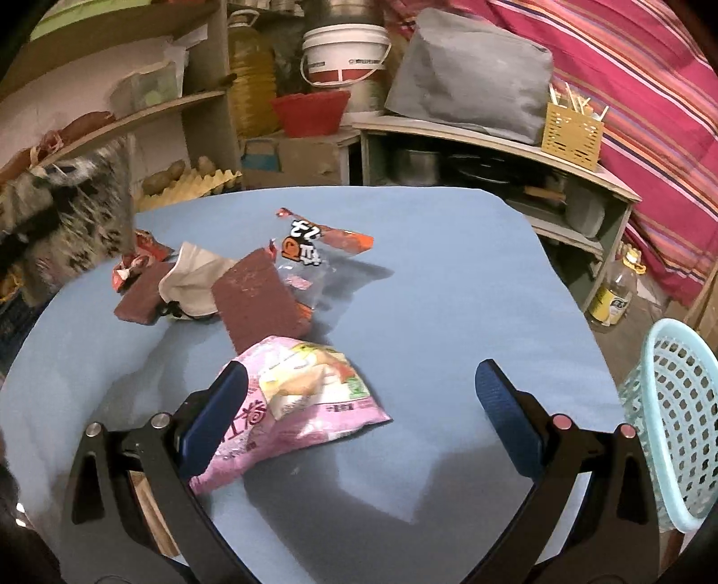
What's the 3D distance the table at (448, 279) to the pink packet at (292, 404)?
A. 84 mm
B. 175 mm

B

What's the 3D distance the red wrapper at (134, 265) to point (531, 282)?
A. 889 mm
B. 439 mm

B

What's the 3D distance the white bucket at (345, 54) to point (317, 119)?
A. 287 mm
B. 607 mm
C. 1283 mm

A

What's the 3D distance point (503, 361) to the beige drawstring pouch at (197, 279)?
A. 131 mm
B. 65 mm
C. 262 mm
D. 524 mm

C

